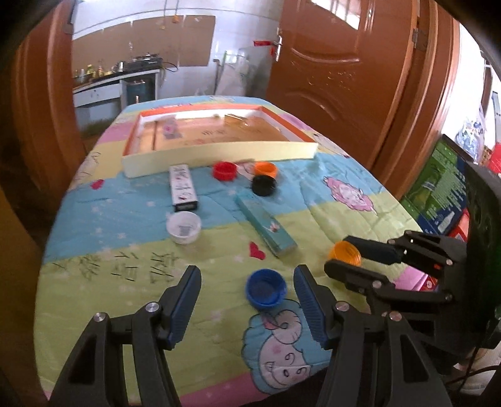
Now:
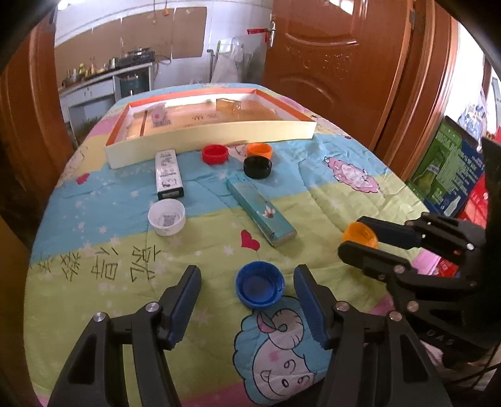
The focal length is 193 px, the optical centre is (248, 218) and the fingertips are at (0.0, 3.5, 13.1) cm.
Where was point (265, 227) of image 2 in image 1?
[271, 240]
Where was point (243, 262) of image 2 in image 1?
[251, 270]
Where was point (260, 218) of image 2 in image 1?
[266, 232]
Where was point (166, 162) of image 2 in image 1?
[180, 176]
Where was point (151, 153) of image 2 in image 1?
[164, 166]
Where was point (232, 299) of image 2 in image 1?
[242, 301]
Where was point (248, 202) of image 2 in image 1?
[255, 217]
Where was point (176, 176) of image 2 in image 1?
[191, 190]
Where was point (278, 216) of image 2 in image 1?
[282, 231]
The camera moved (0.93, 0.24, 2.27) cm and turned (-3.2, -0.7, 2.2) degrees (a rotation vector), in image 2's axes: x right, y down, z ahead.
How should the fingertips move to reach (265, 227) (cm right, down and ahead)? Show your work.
In image 1: (271, 240)
Lens distortion: small
Without the rotation = (271, 240) rotated by (3.2, 0.7, -2.2) degrees = (274, 228)
Parallax in x = 274 − 265 = 9 px, too small to triangulate
Estimated depth ≈ 14.6 cm
Right of the camera = (x − centre x) × depth ÷ focal length = (265 − 248) × 14.6 ÷ 193 = 1.3 cm
Down from the camera = (y − centre y) × depth ÷ focal length = (227 − 218) × 14.6 ÷ 193 = 0.7 cm
Offset = (right, down, depth) − fingertips = (1.3, 0.7, 14.6) − (0.0, 3.5, 13.1) = (1.3, -2.8, 1.5) cm
Between the fingers? no
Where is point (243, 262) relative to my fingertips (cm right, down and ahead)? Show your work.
In image 1: (251, 270)
Lens distortion: small
Without the rotation = (251, 270) rotated by (3.2, 0.7, -2.2) degrees = (255, 258)
Parallax in x = 255 − 243 = 12 px
Pixels from centre = 255 − 248 = 7 px
Depth = (focal length × move right − pixels from centre × move ahead) ÷ parallax = (193 × 0.93 − 7 × 2.27) ÷ 12 = (179.49 − 15.89) ÷ 12 = 163.6 ÷ 12 = 13.6 cm
Right of the camera = (x − centre x) × depth ÷ focal length = (243 − 248) × 13.6 ÷ 193 = -0.4 cm
Down from the camera = (y − centre y) × depth ÷ focal length = (262 − 218) × 13.6 ÷ 193 = 3.1 cm
Offset = (right, down, depth) − fingertips = (-0.4, 3.1, 13.6) − (0.0, 3.5, 13.1) = (-0.4, -0.4, 0.5) cm
Between the fingers? maybe
